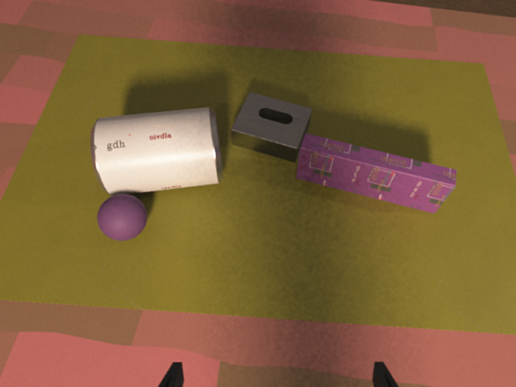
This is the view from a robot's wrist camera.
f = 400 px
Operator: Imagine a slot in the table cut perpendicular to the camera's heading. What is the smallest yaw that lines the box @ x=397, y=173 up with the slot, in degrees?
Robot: 17
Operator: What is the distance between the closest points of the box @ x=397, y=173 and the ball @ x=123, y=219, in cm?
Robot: 15
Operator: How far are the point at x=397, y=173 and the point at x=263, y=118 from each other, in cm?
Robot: 15
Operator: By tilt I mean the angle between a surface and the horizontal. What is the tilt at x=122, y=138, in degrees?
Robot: 14
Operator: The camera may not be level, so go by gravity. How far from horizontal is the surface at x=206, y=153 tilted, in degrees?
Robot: 47
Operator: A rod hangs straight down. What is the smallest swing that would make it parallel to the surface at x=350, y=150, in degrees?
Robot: 90
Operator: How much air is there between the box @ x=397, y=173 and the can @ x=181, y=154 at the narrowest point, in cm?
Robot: 8
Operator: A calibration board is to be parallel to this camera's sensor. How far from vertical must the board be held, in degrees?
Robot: 60
